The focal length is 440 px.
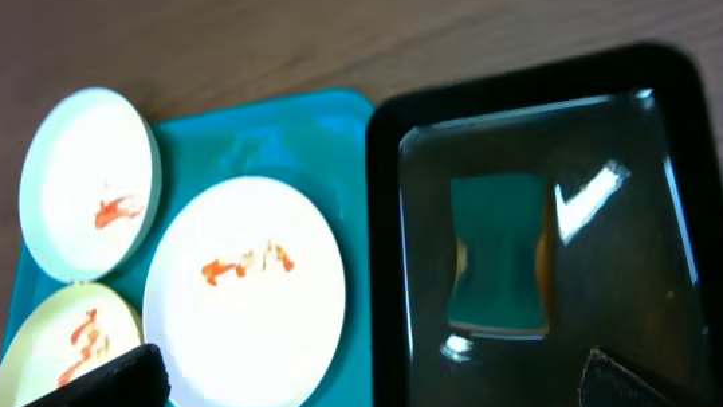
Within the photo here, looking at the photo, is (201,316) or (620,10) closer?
(620,10)

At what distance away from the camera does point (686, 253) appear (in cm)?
23.2

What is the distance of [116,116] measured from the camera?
1.415 feet

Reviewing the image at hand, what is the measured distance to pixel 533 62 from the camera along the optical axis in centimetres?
29.4

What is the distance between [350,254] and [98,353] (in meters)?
0.265

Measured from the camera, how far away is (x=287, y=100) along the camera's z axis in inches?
14.04

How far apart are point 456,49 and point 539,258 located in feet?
0.545

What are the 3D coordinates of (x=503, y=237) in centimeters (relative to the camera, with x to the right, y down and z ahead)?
(8.3, 2.0, 25.2)

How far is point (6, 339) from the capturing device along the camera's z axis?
0.451m

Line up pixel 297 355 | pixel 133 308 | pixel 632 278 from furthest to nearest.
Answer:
1. pixel 133 308
2. pixel 297 355
3. pixel 632 278

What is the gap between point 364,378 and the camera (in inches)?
11.51

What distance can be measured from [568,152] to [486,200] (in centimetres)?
6.3

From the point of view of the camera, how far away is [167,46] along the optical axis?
0.461 meters

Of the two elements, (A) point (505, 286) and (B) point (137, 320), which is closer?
(A) point (505, 286)

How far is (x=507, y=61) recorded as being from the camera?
0.302 metres

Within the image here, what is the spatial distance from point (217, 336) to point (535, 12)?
1.117 feet

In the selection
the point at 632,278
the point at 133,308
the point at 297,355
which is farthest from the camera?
the point at 133,308

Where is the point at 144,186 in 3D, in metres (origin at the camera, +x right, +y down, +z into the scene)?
(-0.203, -0.016, 0.411)

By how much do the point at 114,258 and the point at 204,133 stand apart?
0.474ft

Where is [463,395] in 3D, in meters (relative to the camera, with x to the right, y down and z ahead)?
(0.063, 0.119, 0.265)

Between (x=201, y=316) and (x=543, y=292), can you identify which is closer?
(x=543, y=292)

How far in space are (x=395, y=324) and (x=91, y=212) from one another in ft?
1.104

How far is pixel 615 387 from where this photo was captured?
80mm
